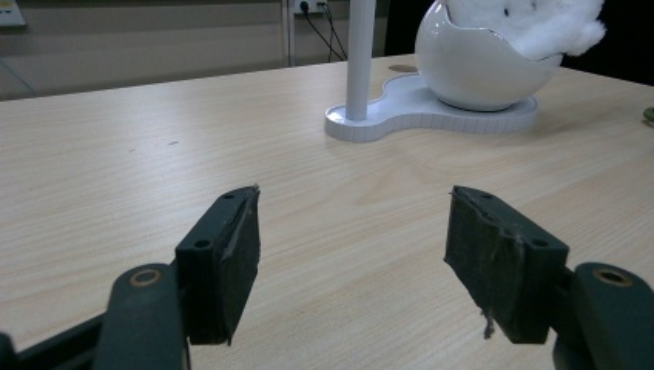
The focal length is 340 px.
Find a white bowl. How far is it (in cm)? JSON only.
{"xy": [480, 76], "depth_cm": 29.1}
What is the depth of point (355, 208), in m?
0.214
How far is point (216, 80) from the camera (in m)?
0.443
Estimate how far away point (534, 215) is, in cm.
21.3
